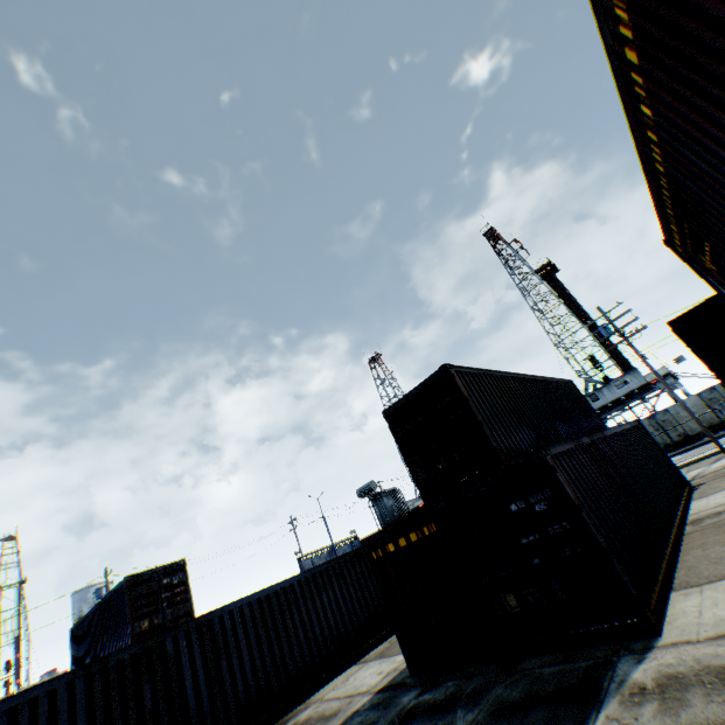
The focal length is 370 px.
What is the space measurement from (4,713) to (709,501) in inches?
712

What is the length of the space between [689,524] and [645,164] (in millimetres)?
9595

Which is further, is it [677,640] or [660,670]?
[677,640]

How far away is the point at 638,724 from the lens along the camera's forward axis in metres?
3.97

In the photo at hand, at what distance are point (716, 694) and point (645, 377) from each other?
43.1 m

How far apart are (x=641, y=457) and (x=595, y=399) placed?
3273 cm

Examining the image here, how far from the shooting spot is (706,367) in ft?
54.4

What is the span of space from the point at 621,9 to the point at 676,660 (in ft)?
23.5

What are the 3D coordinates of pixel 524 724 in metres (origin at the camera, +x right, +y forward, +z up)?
(2.10, 4.82, -4.71)

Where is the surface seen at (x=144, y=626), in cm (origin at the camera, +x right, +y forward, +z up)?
(-938, 1575, -1135)

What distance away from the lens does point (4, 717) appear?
6.88m

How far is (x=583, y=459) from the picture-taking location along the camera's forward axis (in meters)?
8.18

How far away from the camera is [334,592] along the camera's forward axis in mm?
12590

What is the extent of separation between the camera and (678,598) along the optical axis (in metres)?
6.30

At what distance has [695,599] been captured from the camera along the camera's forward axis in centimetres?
602

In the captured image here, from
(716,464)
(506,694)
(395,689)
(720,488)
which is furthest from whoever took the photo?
(716,464)

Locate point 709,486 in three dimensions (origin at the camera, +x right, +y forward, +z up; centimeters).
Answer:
(1238, 1347, -446)

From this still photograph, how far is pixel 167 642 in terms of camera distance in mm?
9022

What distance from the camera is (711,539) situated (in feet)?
27.0

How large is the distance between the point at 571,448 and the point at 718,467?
13.7 metres

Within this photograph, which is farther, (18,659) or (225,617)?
(18,659)

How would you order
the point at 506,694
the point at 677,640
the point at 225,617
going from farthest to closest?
1. the point at 225,617
2. the point at 506,694
3. the point at 677,640

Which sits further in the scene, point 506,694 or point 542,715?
point 506,694
